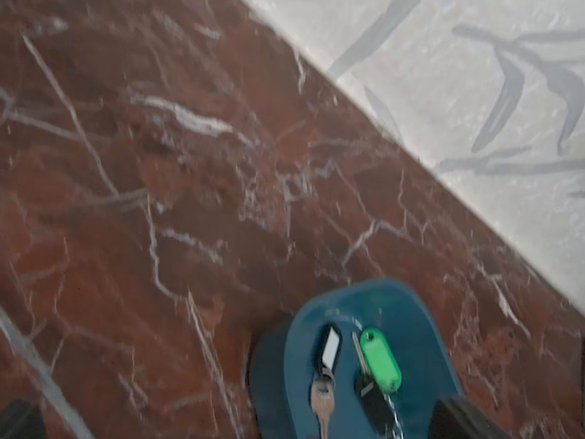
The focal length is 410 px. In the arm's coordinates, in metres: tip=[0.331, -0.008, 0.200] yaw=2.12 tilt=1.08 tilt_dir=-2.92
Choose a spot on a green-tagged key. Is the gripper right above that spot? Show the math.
Green-tagged key: at (377, 353)
Where the gripper would land: (65, 429)
Offset right in the picture ≈ 0.252 m
Offset up in the picture ≈ 0.058 m
Picture right, in the arm's axes = (cos(yaw), sin(yaw)) = (cos(2.12), sin(2.12)) = (-0.522, 0.853)
Picture up, in the arm's axes = (-sin(yaw), cos(yaw)) = (-0.853, -0.522)
Move = offset right * picture right + offset up * picture up = 0.252 * (-0.522, 0.853) + 0.058 * (-0.853, -0.522) = (-0.181, 0.185) m
New position = tip + move = (0.331, -0.008) + (-0.181, 0.185) = (0.150, 0.177) m
Distance to move = sqrt((-0.181)^2 + 0.185^2) = 0.259 m
Lined up (within 0.02 m)? 0.259 >= 0.02, so no
